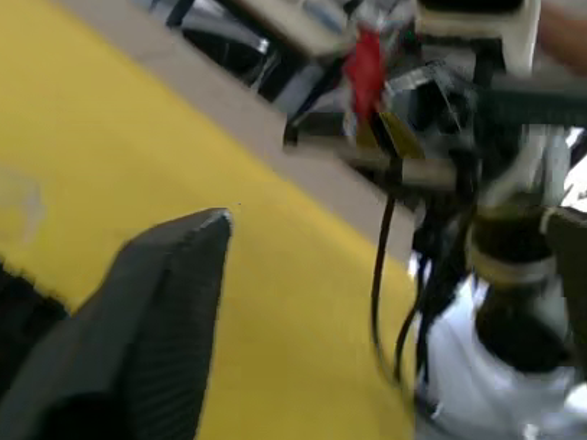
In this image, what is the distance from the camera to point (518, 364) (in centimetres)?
38.1

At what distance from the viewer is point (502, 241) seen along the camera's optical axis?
1.096 ft

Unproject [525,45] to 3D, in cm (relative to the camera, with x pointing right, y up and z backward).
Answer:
(8.7, 6.6, -20.1)

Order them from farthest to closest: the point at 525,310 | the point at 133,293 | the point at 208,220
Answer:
the point at 525,310 > the point at 208,220 > the point at 133,293

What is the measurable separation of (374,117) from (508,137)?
0.155ft

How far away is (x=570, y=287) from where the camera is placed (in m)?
0.094

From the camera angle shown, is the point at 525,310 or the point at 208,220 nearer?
the point at 208,220

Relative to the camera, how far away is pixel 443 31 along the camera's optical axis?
20.6cm

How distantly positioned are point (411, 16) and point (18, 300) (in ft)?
0.623

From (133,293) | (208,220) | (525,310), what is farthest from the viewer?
(525,310)

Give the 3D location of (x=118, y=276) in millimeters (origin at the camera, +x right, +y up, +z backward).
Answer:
(-22, -7, -74)

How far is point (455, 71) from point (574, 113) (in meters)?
0.042

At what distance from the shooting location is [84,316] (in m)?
0.068

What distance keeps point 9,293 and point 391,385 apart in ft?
0.865

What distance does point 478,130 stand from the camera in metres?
0.188

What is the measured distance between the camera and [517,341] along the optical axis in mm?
374

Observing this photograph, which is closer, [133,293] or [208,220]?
[133,293]

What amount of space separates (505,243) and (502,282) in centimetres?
2.7

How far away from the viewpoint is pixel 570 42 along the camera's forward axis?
0.830m

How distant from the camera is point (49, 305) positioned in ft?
0.775

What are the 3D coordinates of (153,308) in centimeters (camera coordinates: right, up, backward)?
(-1.6, -1.0, -6.7)
